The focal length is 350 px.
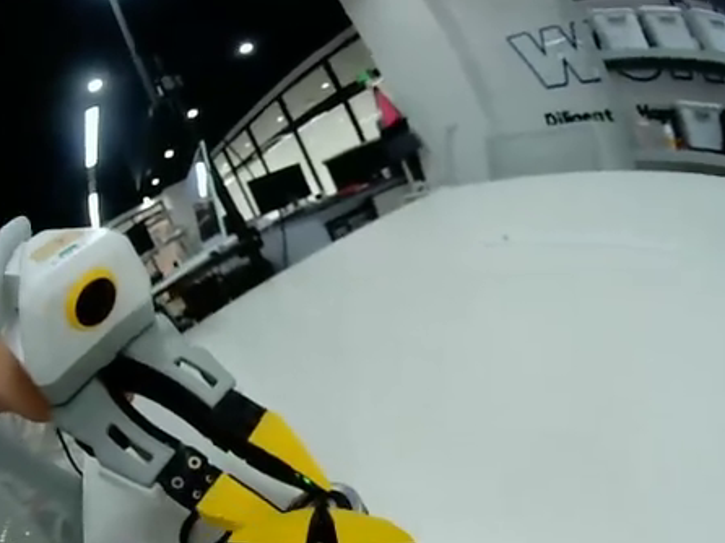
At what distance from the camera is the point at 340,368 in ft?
0.933

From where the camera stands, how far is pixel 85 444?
0.314ft

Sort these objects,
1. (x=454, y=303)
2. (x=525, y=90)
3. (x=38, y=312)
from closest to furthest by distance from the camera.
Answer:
(x=38, y=312) → (x=454, y=303) → (x=525, y=90)

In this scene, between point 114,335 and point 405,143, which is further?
point 405,143

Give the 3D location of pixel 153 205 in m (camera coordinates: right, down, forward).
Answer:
(-2.902, -1.075, 4.204)

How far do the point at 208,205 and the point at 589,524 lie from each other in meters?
0.858

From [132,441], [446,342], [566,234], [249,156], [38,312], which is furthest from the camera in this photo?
[249,156]

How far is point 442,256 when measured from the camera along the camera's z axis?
477 mm

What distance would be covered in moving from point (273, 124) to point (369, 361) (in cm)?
433.3

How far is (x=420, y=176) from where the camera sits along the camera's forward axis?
2.455 metres

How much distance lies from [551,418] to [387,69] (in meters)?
2.538

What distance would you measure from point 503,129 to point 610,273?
6.649 feet

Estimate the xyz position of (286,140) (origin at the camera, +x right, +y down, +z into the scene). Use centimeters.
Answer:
(-88.3, -166.7, 401.2)

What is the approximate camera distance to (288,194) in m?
2.593

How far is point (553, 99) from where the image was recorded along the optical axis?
5.752 feet

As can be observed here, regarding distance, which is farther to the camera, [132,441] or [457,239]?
[457,239]

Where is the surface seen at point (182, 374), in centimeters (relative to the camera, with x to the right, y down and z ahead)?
(-8.5, 4.7, 14.1)

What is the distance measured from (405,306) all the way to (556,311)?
0.521 ft

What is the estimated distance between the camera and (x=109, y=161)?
10.091 feet

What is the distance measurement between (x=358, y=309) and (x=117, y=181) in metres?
4.626

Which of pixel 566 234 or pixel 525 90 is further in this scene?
pixel 525 90

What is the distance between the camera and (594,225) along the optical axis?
408mm

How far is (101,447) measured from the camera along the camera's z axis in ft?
0.318
